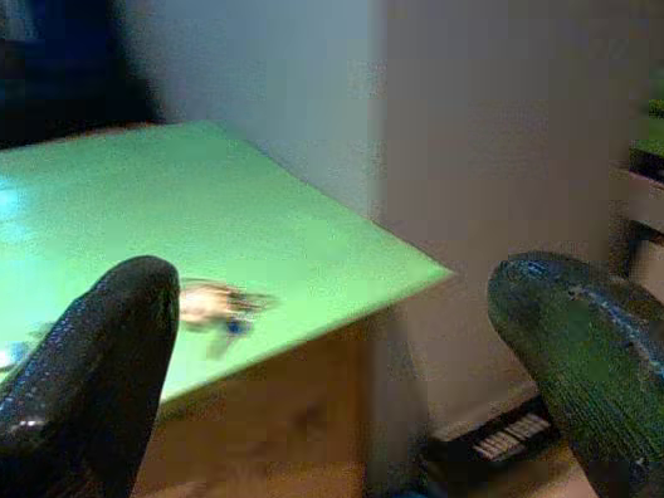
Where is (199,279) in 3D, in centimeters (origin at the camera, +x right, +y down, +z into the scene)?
(-12.0, 2.8, 45.2)

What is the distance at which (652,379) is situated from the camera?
6.6 cm

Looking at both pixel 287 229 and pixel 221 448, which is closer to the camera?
pixel 221 448

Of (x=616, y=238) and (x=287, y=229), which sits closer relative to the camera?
(x=287, y=229)

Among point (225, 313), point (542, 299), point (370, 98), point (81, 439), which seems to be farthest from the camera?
point (370, 98)

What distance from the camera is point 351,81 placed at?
0.530m

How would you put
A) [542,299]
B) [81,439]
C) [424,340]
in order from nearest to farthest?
[81,439] < [542,299] < [424,340]

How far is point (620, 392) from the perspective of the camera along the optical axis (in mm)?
72

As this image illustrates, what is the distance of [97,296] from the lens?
0.077m

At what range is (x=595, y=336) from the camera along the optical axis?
0.249 ft

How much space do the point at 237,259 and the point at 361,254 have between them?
0.397ft

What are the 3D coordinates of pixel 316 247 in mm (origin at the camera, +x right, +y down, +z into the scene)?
(-16, -2, 512)

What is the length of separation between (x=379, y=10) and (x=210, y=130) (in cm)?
45.7

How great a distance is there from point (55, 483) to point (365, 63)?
493 mm

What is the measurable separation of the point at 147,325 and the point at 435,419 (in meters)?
0.798

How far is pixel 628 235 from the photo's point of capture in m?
0.833

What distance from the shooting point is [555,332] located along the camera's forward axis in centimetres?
8.5

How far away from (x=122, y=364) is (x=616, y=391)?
0.069 metres

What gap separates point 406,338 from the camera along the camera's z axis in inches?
26.44

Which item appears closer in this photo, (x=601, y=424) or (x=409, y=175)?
(x=601, y=424)

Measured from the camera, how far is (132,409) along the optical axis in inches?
3.00

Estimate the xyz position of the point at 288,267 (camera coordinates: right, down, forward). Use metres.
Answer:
(-0.041, 0.017, 0.476)
